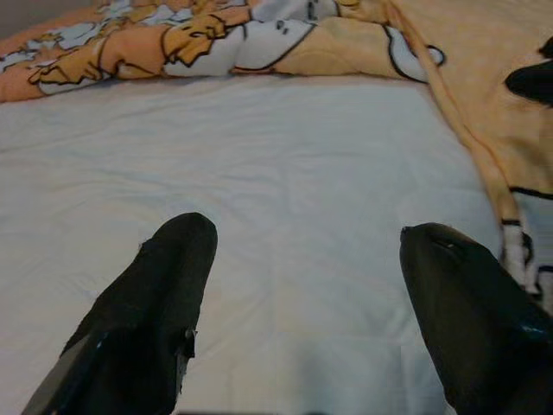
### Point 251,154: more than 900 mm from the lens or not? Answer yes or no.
no

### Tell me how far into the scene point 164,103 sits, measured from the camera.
roughly 53.4 cm

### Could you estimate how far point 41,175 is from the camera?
roughly 45.8 cm

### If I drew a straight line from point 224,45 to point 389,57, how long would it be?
roughly 23.4 cm

